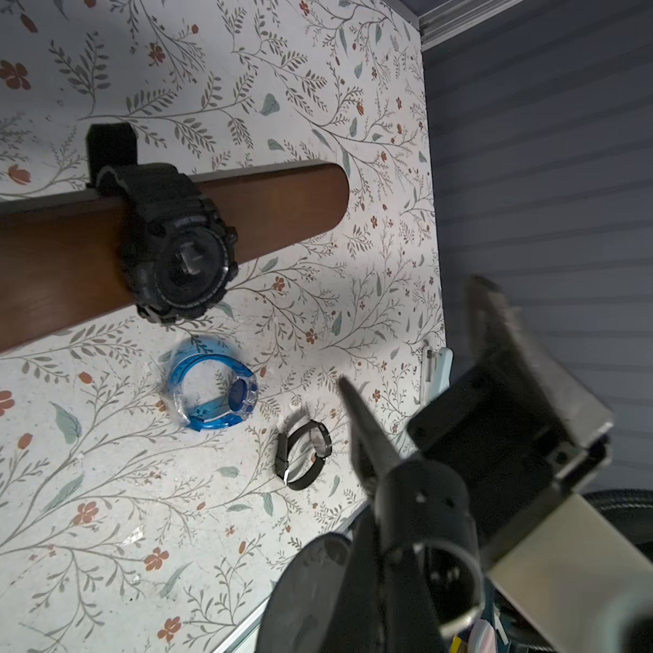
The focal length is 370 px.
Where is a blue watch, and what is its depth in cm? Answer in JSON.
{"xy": [219, 413], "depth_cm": 35.7}
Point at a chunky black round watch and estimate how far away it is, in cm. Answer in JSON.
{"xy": [179, 266], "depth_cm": 16.6}
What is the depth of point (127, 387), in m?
0.293
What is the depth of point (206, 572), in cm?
34.5
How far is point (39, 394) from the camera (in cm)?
25.0
